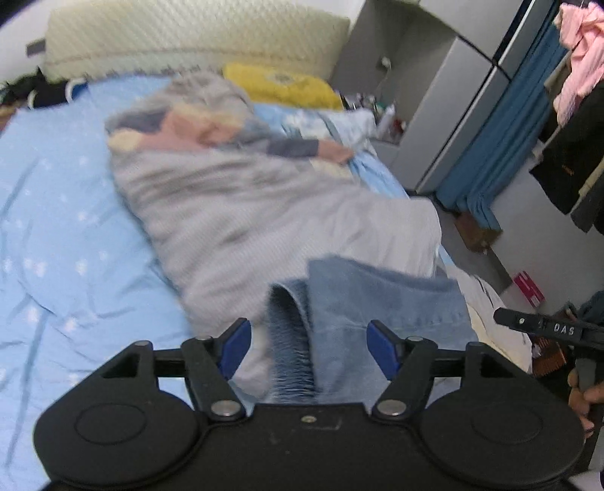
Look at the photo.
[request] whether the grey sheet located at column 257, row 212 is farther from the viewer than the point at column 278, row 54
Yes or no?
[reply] No
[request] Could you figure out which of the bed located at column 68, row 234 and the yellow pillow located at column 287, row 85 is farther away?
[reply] yellow pillow
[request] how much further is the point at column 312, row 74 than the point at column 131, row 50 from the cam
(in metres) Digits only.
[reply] 0.490
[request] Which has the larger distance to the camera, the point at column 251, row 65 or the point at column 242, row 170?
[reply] point at column 251, row 65
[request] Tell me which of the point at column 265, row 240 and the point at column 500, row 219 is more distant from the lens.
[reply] point at column 500, row 219
